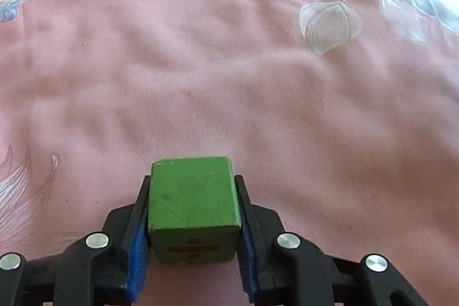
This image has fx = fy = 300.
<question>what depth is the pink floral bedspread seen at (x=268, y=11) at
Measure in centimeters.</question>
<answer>I'd say 19.6 centimeters.</answer>
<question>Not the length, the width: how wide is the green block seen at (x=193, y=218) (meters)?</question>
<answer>Close to 0.029 meters.</answer>
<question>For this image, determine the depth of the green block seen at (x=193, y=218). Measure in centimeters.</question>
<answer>Maybe 8.7 centimeters.</answer>
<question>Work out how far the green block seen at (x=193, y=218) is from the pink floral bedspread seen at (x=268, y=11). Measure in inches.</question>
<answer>Estimated: 6.3 inches.</answer>
